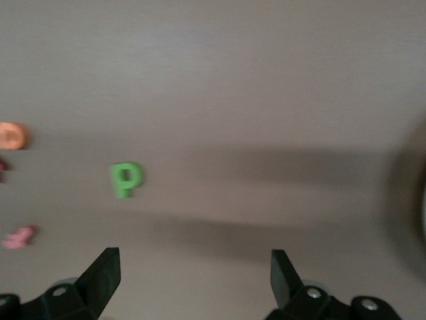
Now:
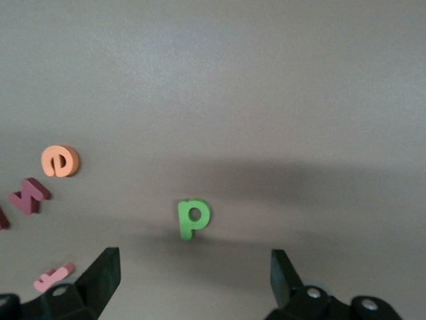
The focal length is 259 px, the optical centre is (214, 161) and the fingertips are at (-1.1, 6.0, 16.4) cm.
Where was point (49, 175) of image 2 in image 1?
[4, 148]
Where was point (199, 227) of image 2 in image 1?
[132, 186]
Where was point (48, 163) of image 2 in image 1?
[3, 138]
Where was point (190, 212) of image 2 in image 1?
[123, 173]
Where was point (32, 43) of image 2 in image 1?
out of view
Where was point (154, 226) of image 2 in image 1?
[96, 188]
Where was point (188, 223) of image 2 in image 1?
[120, 183]
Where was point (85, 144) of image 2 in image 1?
[33, 120]
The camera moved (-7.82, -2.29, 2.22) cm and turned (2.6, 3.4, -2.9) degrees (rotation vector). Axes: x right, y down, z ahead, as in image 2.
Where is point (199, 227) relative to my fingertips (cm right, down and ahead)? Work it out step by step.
In image 1: (132, 186)
Lens distortion: small
With the camera's turn undone = (132, 186) rotated by (-2.6, -3.4, 2.9) degrees = (113, 194)
Disparity in x = 113 - 199 = -86 px
Pixels from centre = 113 - 214 = -101 px
Depth = (focal length × move right - pixels from centre × move ahead) / disparity = (259 × (-7.82) - (-101) × 2.22) / (-86) = (-2025.38 - (-224.22)) / (-86) = -1801.16 / (-86) = 20.9 cm
Right of the camera = (x - centre x) × depth / focal length = (199 - 214) × 20.9 / 259 = -1.2 cm
Down from the camera = (y - centre y) × depth / focal length = (227 - 161) × 20.9 / 259 = 5.3 cm
From the fingertips = (right, down, depth) - fingertips = (-1.2, 5.3, 20.9) - (-1.1, 6.0, 16.4) = (-0.1, -0.7, 4.5) cm
If I closed now, would that point be between the fingertips? no
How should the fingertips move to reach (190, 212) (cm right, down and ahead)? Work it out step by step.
In image 1: (123, 173)
Lens distortion: small
With the camera's turn undone = (123, 173) rotated by (-2.6, -3.4, 2.9) degrees = (104, 180)
Disparity in x = 104 - 190 = -86 px
Pixels from centre = 104 - 214 = -110 px
Depth = (focal length × move right - pixels from centre × move ahead) / disparity = (259 × (-7.82) - (-110) × 2.22) / (-86) = (-2025.38 - (-244.2)) / (-86) = -1781.18 / (-86) = 20.7 cm
Right of the camera = (x - centre x) × depth / focal length = (190 - 214) × 20.7 / 259 = -1.9 cm
Down from the camera = (y - centre y) × depth / focal length = (212 - 161) × 20.7 / 259 = 4.1 cm
From the fingertips = (right, down, depth) - fingertips = (-1.9, 4.1, 20.7) - (-1.1, 6.0, 16.4) = (-0.8, -1.9, 4.3) cm
If I closed now, would that point be between the fingertips? no
